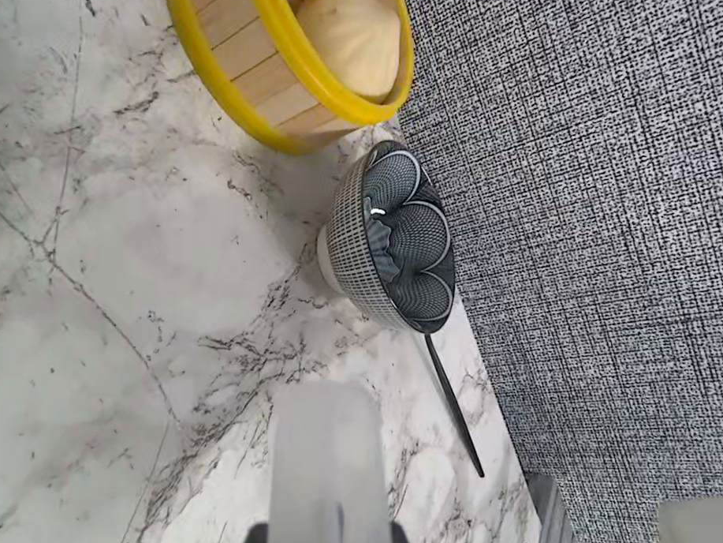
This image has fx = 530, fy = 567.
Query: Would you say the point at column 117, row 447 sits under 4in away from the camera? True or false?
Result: false
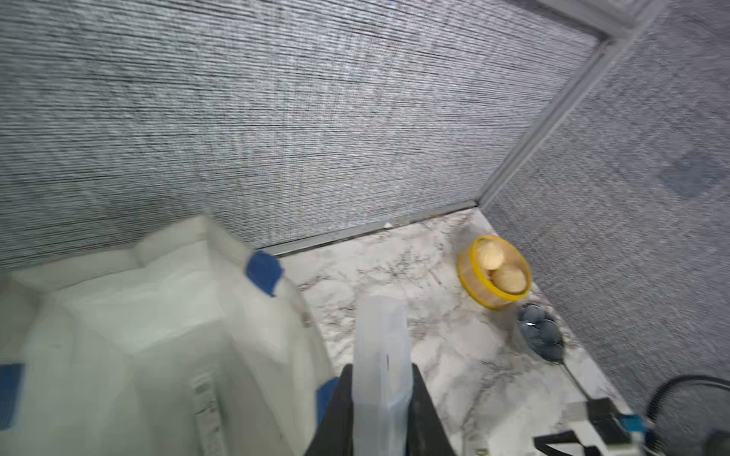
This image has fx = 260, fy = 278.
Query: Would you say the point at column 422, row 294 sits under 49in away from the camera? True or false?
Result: true
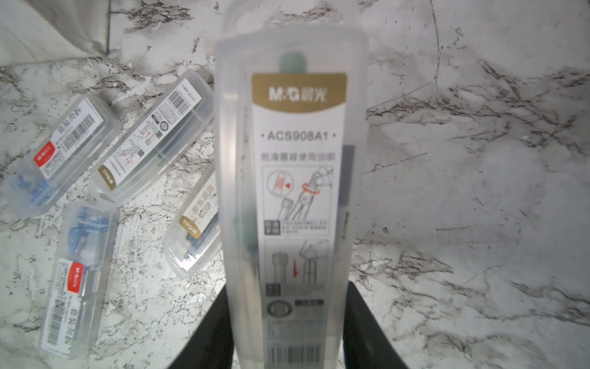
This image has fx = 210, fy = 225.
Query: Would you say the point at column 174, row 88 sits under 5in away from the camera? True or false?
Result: false
